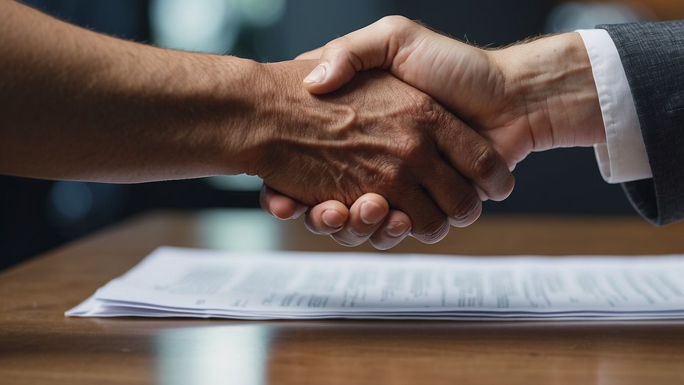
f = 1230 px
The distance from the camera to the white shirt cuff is 62 cm.
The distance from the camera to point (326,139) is 62 cm.
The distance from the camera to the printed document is 61 cm.
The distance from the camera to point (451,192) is 63 cm.
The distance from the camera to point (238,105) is 58 cm.
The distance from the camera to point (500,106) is 64 cm.
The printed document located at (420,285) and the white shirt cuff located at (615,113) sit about 13 cm from each other.
